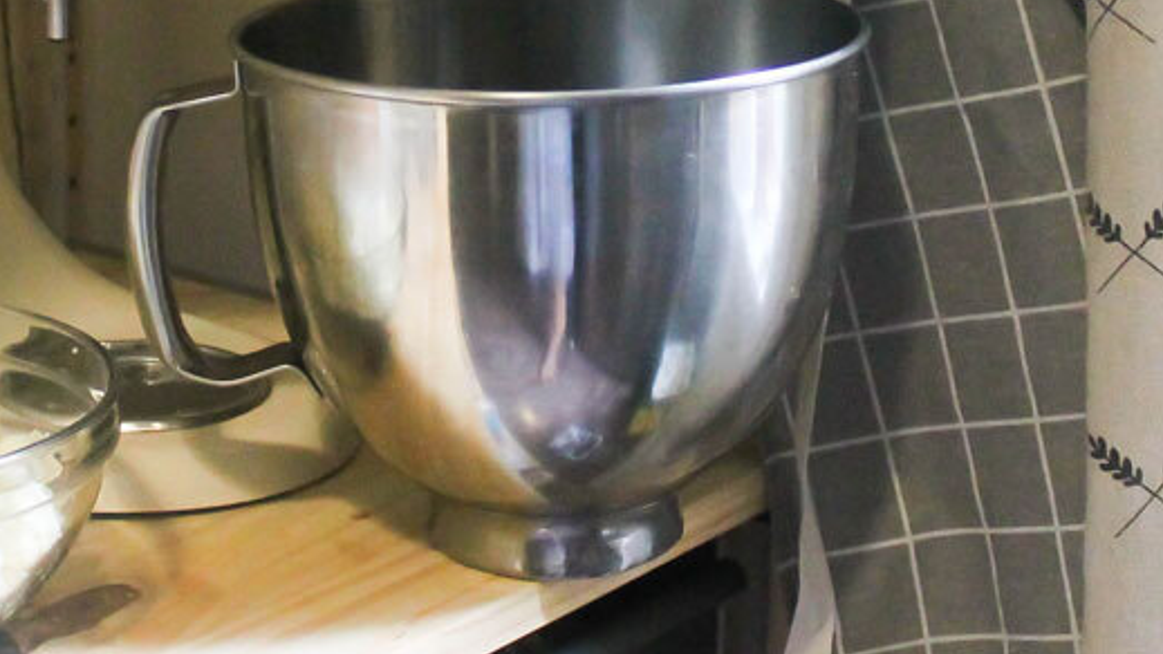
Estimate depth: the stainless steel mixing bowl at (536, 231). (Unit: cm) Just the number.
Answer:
133
